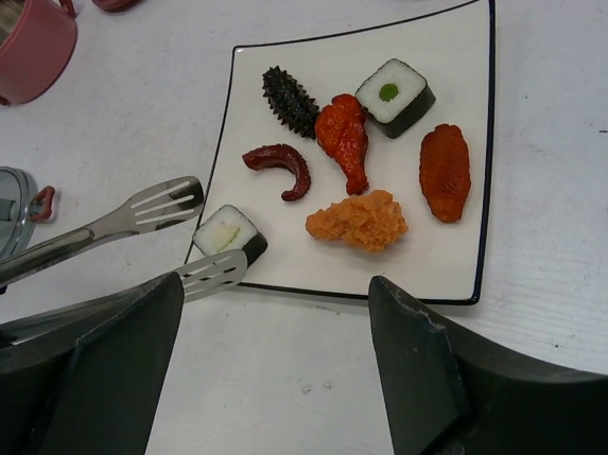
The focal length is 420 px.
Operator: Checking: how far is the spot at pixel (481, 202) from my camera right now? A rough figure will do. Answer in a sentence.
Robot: The spot at pixel (481, 202) appears at a camera distance of 26 cm.
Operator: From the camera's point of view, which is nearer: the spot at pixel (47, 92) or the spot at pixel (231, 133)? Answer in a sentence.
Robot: Between the spot at pixel (47, 92) and the spot at pixel (231, 133), the one that comes first in depth is the spot at pixel (231, 133).
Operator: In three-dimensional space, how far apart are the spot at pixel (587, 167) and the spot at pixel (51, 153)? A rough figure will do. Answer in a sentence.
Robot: The 3D distance between the spot at pixel (587, 167) and the spot at pixel (51, 153) comes to 53 cm.
